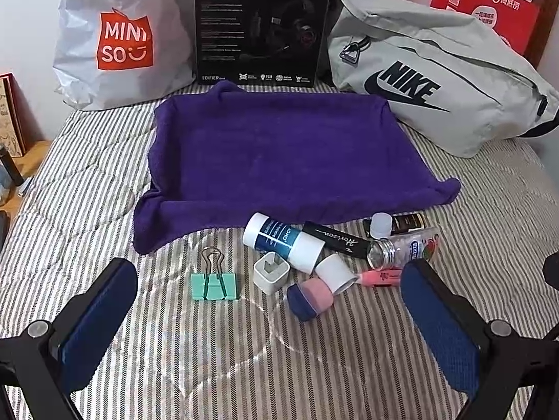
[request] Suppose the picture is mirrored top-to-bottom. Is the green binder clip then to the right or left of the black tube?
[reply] left
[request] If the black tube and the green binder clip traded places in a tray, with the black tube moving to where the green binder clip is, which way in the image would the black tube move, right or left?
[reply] left
